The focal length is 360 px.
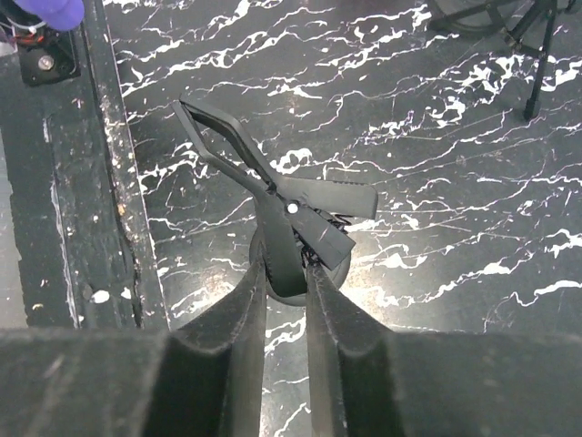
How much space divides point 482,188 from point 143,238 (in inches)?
15.33

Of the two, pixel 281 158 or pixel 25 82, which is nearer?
pixel 281 158

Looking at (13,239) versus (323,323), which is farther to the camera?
(13,239)

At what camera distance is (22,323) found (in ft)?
1.287

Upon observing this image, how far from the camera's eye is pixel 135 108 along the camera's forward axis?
435mm

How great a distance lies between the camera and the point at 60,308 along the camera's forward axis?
0.393 metres

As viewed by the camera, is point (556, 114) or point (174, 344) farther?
point (556, 114)

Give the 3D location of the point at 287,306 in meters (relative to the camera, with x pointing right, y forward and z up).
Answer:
(-0.004, 0.384, -0.090)

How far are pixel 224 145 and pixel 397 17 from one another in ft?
0.889

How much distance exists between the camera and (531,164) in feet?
1.321

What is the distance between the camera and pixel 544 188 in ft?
1.302

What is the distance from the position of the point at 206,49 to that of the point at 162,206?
0.206 metres

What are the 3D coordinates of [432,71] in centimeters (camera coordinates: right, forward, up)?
(17.1, 42.9, 18.2)

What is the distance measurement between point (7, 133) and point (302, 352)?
1.453 feet

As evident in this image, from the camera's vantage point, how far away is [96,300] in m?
0.395

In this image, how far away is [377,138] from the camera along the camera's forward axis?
415mm

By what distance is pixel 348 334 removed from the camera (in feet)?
0.246

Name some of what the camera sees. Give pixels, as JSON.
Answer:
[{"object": "clip", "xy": [273, 187]}]
